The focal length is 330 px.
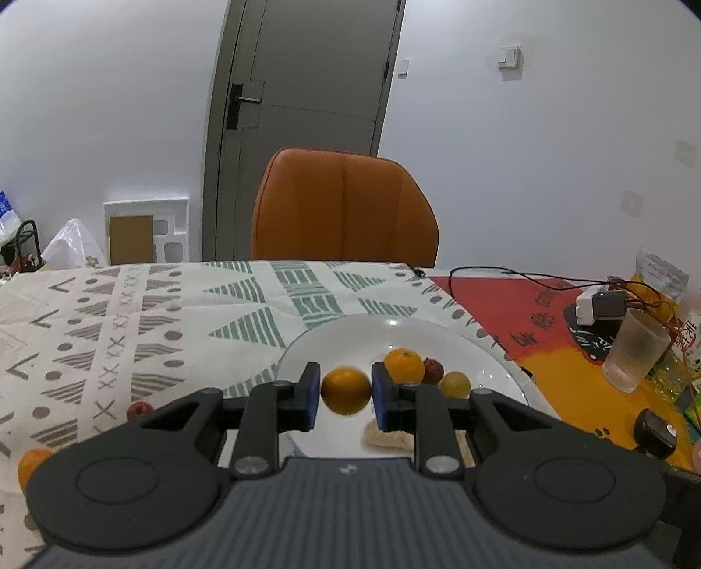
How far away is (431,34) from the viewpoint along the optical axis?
1127mm

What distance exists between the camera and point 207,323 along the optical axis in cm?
32.0

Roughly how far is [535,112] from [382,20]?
3.717 feet

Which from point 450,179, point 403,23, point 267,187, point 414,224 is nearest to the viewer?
point 267,187

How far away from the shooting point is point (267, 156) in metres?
1.490

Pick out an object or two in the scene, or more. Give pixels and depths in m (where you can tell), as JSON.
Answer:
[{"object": "charger", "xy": [597, 307], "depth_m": 0.466}, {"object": "orange chair", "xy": [343, 210], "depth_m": 0.781}, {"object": "red fruit", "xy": [139, 409]}, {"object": "white plate", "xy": [323, 345], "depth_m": 0.283}]

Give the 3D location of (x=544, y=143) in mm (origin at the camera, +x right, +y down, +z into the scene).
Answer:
(579, -440, 759)

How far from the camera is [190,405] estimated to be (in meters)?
0.084

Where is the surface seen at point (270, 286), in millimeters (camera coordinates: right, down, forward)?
(-99, -7, 408)

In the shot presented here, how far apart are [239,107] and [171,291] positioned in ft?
4.393

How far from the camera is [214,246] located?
1605 millimetres

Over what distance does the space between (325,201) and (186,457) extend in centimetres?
72.1

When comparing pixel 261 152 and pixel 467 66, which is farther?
pixel 261 152

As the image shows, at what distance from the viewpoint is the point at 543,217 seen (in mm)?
812

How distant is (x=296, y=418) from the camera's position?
0.313 feet

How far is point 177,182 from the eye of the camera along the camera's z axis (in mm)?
1379

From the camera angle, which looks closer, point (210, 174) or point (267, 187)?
point (267, 187)

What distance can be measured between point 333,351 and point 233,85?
1510mm
